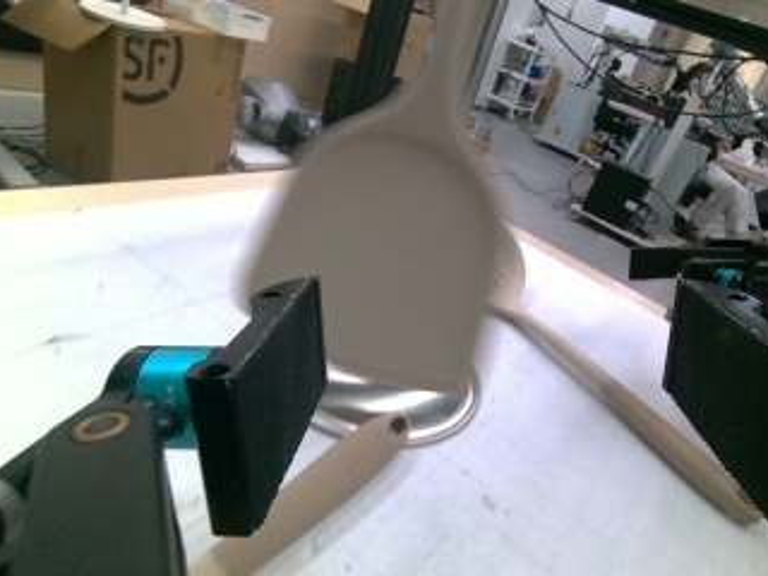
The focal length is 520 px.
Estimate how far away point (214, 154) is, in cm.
183.6
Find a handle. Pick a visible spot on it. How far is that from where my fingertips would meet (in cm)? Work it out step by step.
Where the fingertips would meet: pixel (494, 316), depth ≈ 11.2 cm
Handle: pixel (692, 462), depth ≈ 32.6 cm
Forward = object depth - fingertip depth = 32.6 - 11.2 = 21.4 cm
Right of the fingertips ≈ 14.5 cm
Down from the fingertips ≈ 10.5 cm
Straight-line distance = sqrt(forward^2 + right^2 + down^2) = sqrt(21.4^2 + 14.5^2 + 10.5^2) = 27.9 cm
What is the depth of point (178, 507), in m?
0.208
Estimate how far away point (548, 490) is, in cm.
28.5
